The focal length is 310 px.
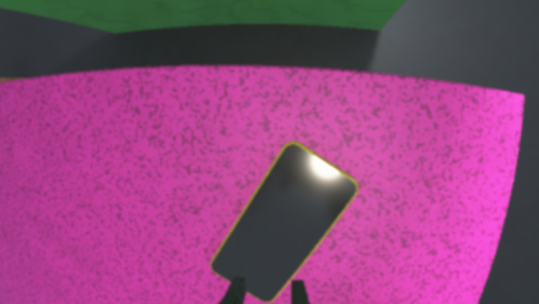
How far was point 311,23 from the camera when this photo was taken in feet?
3.479

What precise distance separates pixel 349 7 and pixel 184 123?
2.423 feet

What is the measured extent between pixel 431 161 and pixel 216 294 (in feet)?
0.843

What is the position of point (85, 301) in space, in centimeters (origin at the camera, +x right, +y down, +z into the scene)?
(-26.9, 21.2, 35.3)

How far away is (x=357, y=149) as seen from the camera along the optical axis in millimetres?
258

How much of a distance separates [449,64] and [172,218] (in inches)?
45.13

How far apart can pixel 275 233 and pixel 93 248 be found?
0.235 meters

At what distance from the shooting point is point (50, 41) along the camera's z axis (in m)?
1.296

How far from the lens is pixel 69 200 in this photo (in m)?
0.323

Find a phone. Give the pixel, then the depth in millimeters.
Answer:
(284, 221), 271 millimeters

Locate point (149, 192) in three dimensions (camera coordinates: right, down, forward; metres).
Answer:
(-0.123, 0.041, 0.299)

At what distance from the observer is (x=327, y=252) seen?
10.95 inches

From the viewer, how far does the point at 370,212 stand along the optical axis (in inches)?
10.43

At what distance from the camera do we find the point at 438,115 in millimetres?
240

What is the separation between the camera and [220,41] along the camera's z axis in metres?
1.157
